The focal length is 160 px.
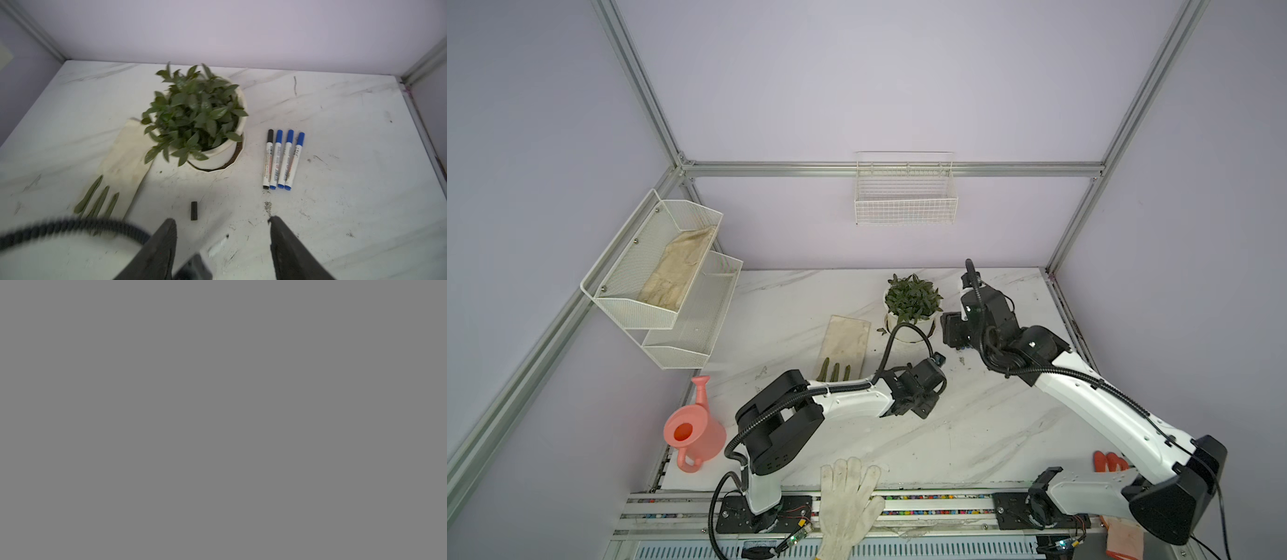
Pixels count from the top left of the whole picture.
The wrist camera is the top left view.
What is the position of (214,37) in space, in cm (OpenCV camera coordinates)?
(-1.8, -26.6, 45.6)

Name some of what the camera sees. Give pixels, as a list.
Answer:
- potted plant [196,116]

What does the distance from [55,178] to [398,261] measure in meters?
0.75

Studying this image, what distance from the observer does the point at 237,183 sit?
0.35 metres

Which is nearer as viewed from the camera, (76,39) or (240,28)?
(240,28)

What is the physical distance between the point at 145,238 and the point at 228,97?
0.27 metres

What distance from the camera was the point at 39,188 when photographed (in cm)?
38.5

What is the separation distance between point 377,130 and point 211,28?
492 millimetres

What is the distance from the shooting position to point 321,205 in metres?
0.32

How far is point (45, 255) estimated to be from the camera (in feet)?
1.06

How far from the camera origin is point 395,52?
16.08 inches

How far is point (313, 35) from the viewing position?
407 mm

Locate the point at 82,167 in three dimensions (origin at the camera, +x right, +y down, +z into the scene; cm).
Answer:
(-35.3, 7.6, 40.1)

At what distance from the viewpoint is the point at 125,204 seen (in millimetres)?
342

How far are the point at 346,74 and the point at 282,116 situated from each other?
0.806 feet

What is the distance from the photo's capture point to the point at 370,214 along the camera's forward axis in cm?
30.9

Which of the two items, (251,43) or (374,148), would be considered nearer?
(374,148)

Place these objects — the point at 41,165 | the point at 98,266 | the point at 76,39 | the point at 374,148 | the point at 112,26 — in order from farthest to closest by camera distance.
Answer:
the point at 76,39 → the point at 112,26 → the point at 41,165 → the point at 374,148 → the point at 98,266
